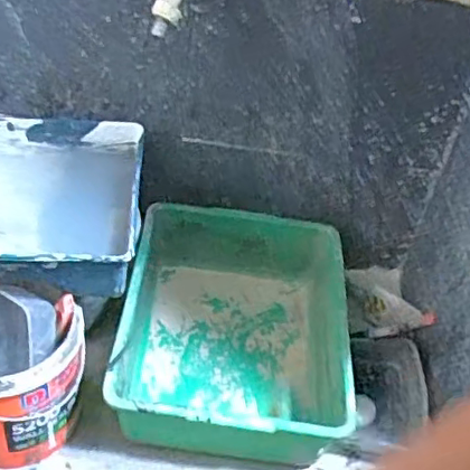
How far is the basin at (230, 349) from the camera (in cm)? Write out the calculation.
Edge pixels: (235, 209), (235, 458)
Actual size ≈ 36.3 cm
Size in the image = 458 − 209 = 249 px
Focal length ≈ 660 px
Distance from the camera = focal length × actual size / size in the image = 660 × 36.3 / 249 = 96.2 cm
